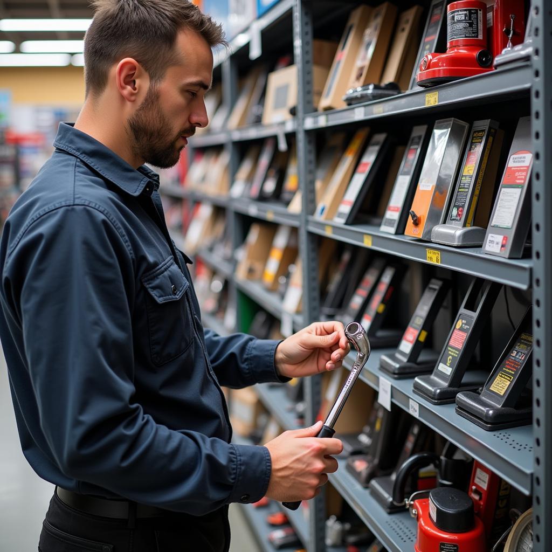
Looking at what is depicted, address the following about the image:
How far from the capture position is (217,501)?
1.21 m

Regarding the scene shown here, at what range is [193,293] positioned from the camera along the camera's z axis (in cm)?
152

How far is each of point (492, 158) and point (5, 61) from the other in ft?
47.0

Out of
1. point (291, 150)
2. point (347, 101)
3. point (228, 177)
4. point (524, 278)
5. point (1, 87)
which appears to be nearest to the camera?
point (524, 278)

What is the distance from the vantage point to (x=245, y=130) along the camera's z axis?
3379 millimetres

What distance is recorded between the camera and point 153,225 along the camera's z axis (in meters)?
1.37

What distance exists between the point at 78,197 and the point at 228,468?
61 centimetres

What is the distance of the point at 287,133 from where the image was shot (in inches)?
124

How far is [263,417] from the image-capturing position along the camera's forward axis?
12.4 ft

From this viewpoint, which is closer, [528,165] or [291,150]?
[528,165]

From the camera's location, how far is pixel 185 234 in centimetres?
581

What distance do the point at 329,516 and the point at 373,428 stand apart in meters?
0.57

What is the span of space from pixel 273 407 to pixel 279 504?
578mm

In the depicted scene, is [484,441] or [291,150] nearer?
[484,441]

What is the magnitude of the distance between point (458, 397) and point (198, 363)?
65 cm

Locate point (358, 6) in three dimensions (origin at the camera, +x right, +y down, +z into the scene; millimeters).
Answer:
(322, -1054, 2314)

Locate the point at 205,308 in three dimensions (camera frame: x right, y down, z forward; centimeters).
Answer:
(-57, 26, 481)

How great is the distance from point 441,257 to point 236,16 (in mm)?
2472

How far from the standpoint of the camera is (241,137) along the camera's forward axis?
3432 millimetres

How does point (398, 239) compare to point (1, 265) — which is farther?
point (398, 239)

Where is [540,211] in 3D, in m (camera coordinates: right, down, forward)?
(0.48, -0.12, 1.08)

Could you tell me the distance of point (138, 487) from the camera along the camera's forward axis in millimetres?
1134

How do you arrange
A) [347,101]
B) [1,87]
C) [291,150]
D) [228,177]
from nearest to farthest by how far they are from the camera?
[347,101] < [291,150] < [228,177] < [1,87]
